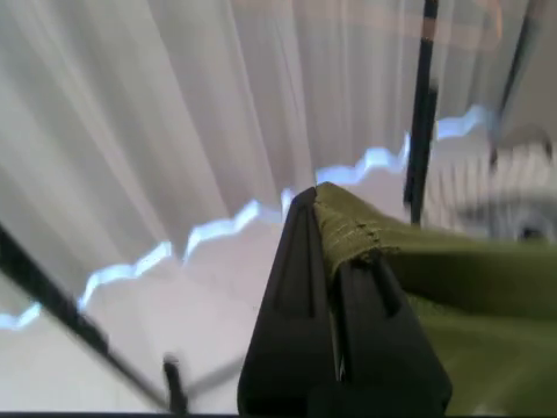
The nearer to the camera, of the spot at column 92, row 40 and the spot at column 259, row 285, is the spot at column 92, row 40.
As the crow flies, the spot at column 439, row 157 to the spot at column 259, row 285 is 3 feet.
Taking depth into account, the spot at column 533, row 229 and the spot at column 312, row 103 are 3 feet apart.
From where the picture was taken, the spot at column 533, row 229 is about 2 feet away.
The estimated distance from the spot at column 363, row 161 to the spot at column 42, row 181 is 4 feet.
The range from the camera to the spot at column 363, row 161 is 5 feet.
